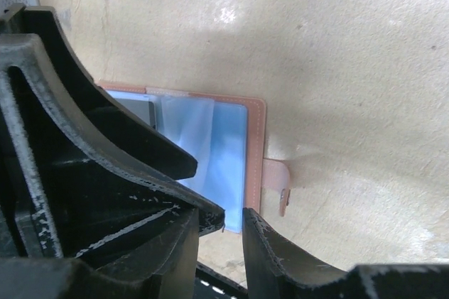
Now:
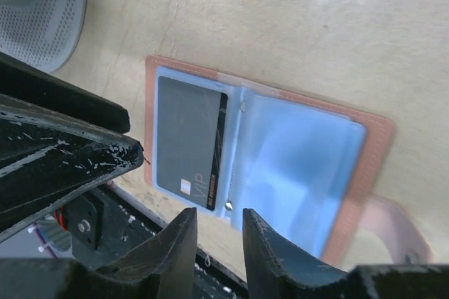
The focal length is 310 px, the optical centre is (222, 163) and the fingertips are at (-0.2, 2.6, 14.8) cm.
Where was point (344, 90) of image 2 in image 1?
[231, 84]
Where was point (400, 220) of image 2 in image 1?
[287, 175]
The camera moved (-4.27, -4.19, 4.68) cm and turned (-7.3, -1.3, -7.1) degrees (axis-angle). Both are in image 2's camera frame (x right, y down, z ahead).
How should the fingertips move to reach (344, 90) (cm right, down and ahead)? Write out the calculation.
Same point in image 1: (231, 84)
Lens distortion: small
Without the rotation = (231, 84) rotated by (7.3, 1.3, 7.1) degrees = (251, 43)
Parallax in x = 251 - 344 = -93 px
Pixels from centre = 251 - 222 = 29 px
Depth = (focal length · move right - pixels from centre · move ahead) / parallax = (310 · (-4.27) - 29 · 4.68) / (-93) = (-1323.7 - 135.72) / (-93) = -1459.42 / (-93) = 15.7 cm
Right of the camera = (x - centre x) · depth / focal length = (344 - 222) · 15.7 / 310 = 6.2 cm
Down from the camera = (y - centre y) · depth / focal length = (90 - 163) · 15.7 / 310 = -3.7 cm
From the fingertips = (right, down, depth) - fingertips = (6.2, -3.7, 15.7) - (-0.2, 2.6, 14.8) = (6.4, -6.3, 0.9) cm
Is that point where the fingertips would close? no
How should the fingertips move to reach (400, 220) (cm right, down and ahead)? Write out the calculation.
Same point in image 1: (287, 175)
Lens distortion: small
Without the rotation = (287, 175) rotated by (7.3, 1.3, 7.1) degrees = (295, 144)
Parallax in x = 295 - 400 = -105 px
Pixels from centre = 295 - 222 = 73 px
Depth = (focal length · move right - pixels from centre · move ahead) / parallax = (310 · (-4.27) - 73 · 4.68) / (-105) = (-1323.7 - 341.64) / (-105) = -1665.34 / (-105) = 15.9 cm
Right of the camera = (x - centre x) · depth / focal length = (400 - 222) · 15.9 / 310 = 9.1 cm
Down from the camera = (y - centre y) · depth / focal length = (220 - 163) · 15.9 / 310 = 2.9 cm
From the fingertips = (right, down, depth) - fingertips = (9.1, 2.9, 15.9) - (-0.2, 2.6, 14.8) = (9.3, 0.3, 1.1) cm
Is that point where the fingertips would close? no
